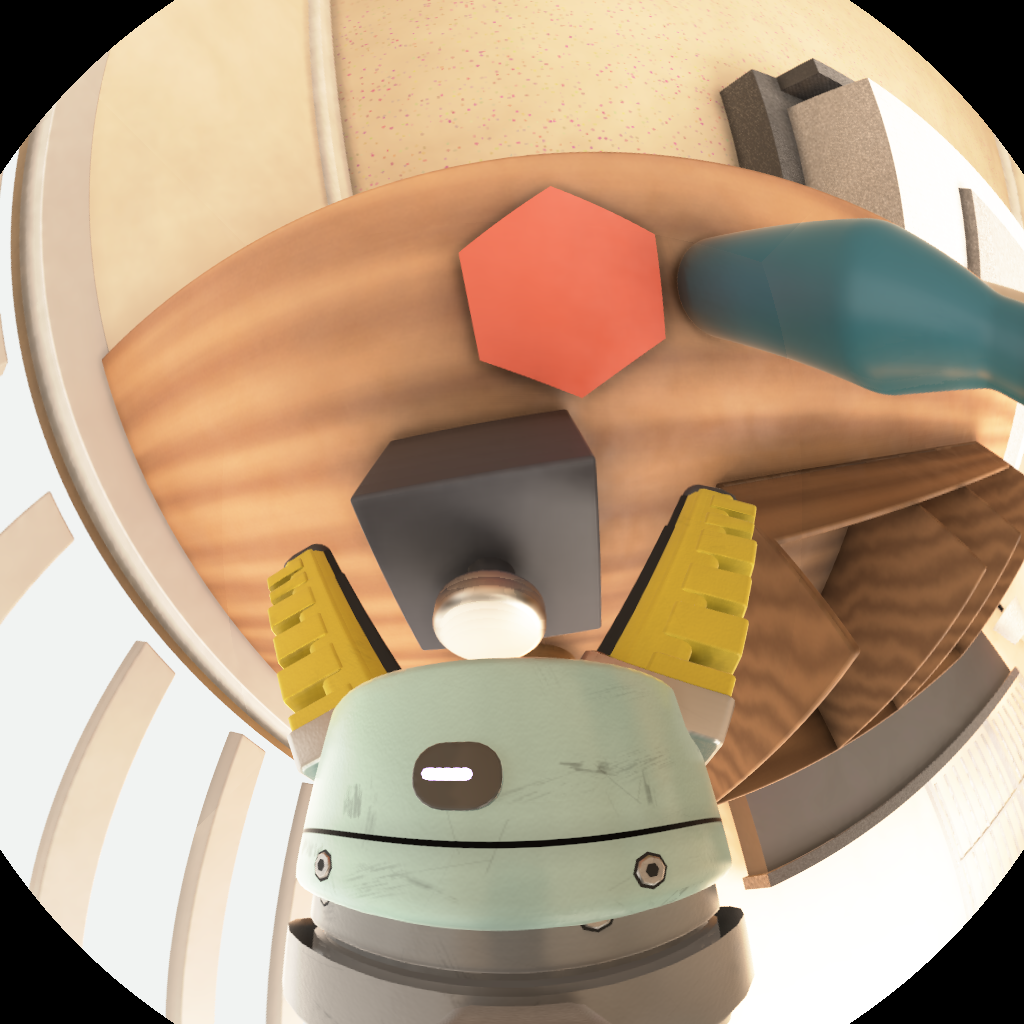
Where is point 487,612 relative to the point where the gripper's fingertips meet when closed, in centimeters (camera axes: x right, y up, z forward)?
(-0.6, -1.8, -0.2)

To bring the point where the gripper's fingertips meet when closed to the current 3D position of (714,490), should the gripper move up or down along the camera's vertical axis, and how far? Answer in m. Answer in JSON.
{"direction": "up", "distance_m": 0.020}

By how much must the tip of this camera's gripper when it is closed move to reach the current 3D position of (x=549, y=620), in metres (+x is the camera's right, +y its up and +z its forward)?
(0.019, -0.035, 0.045)

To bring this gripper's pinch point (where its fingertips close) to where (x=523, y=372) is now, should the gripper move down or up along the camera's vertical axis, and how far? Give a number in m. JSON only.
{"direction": "up", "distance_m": 0.073}

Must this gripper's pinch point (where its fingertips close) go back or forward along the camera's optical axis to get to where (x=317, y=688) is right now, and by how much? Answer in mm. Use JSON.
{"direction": "back", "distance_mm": 54}

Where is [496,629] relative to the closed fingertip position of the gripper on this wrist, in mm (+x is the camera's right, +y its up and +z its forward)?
(-3, -26, 3)

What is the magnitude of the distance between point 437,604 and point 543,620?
3.6cm

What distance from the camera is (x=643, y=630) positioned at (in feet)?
0.209

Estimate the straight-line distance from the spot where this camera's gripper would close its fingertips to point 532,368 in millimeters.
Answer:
81

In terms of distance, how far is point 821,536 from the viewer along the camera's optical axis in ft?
0.712

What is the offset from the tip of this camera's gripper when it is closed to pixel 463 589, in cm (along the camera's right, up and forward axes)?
(-1.3, -1.1, -0.3)

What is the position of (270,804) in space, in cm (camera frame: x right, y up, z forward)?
(-23.9, -28.9, 22.7)

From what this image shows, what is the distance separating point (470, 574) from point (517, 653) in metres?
0.036

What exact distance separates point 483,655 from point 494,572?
34 mm

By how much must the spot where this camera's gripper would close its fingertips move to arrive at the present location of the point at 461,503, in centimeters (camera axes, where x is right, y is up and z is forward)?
(-1.6, 1.7, 1.1)

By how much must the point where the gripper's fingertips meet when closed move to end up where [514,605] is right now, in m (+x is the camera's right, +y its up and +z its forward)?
(0.003, -0.016, -0.003)

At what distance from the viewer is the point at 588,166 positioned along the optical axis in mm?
109

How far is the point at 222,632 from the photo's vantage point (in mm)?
238

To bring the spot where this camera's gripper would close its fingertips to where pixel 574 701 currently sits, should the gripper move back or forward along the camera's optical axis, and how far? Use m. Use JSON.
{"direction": "back", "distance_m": 0.078}

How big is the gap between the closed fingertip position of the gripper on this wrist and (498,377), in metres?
0.089
